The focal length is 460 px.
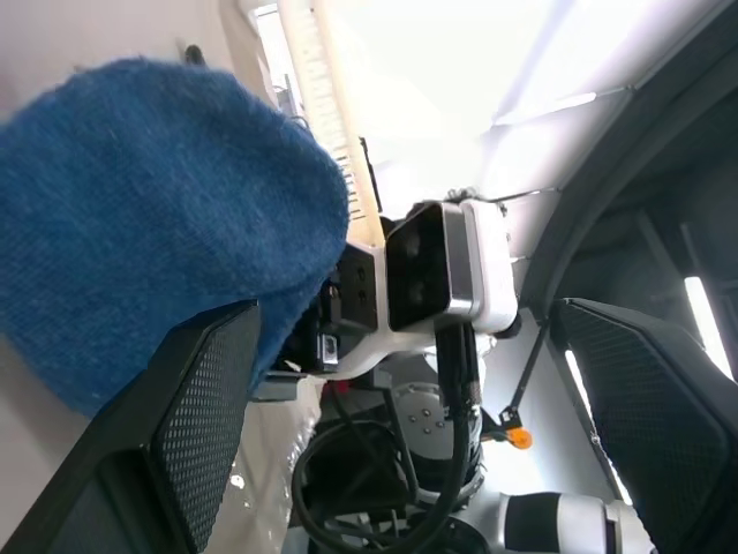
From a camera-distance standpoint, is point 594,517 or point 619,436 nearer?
point 619,436

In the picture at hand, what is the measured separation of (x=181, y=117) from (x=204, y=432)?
6.6cm

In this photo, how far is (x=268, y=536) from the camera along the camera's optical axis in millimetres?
229

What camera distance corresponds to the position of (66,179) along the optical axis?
9.0cm

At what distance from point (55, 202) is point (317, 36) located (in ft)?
1.43

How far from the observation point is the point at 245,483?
0.22 m

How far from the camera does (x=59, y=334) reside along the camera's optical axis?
97mm

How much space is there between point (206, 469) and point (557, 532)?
0.31 meters

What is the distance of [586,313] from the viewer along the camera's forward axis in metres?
0.09

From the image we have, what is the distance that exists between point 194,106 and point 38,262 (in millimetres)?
46

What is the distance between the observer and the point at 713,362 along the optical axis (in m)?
0.07

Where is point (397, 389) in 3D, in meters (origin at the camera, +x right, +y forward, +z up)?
(0.015, 0.269, -0.066)

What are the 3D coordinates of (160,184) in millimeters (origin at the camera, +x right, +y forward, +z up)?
(-44, 93, 20)

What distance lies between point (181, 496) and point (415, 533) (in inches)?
6.49

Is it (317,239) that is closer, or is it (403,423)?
(317,239)

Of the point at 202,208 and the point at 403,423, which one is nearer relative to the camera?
the point at 202,208

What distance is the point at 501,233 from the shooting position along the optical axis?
0.542 feet

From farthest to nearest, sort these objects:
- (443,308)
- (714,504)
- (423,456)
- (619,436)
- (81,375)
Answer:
(423,456)
(443,308)
(81,375)
(619,436)
(714,504)

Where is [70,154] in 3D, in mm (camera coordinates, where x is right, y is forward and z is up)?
(-61, 89, 25)

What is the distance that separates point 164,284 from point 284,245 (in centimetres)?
2.9

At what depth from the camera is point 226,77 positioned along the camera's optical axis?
98mm

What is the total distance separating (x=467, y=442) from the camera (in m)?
0.17

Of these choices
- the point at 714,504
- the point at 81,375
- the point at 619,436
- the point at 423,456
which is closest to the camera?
the point at 714,504
